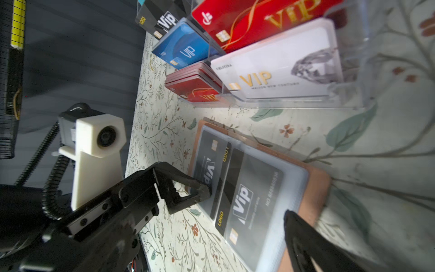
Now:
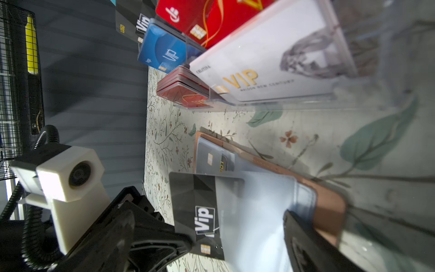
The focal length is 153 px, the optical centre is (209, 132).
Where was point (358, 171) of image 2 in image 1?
[337, 152]
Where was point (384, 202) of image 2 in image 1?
[354, 173]
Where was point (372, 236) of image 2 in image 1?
[344, 197]
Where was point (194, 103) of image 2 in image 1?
[201, 98]
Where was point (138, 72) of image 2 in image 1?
[130, 64]
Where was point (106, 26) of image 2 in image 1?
[101, 13]
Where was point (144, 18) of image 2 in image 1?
[169, 15]
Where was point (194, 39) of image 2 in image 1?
[216, 41]
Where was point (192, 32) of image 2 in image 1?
[217, 35]
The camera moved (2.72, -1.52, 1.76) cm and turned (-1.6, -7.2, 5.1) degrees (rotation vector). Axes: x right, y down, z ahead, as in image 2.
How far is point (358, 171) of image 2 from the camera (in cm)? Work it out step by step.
Match in image 1: (337, 152)
Lens distortion: small
Without the rotation = (337, 152) rotated by (1.6, 7.2, -5.1) degrees = (375, 136)
Shift in y = 136 - 171 = -35 px
Pixels from centre = 136 - 132 = 4 px
Depth = (focal length * move down - pixels from centre * move ahead) / shift = (153 * (-1.52) - 4 * 1.76) / (-35) = (-232.56 - 7.04) / (-35) = -239.6 / (-35) = 6.8 cm
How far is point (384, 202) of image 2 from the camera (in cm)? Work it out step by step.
Match in image 1: (354, 173)
Lens distortion: small
Without the rotation = (354, 173) rotated by (1.6, 7.2, -5.1) degrees = (398, 158)
Shift in y = 158 - 202 = -44 px
Pixels from centre = 158 - 132 = 26 px
Depth = (focal length * move down - pixels from centre * move ahead) / shift = (153 * (-1.52) - 26 * 1.76) / (-44) = (-232.56 - 45.76) / (-44) = -278.32 / (-44) = 6.3 cm
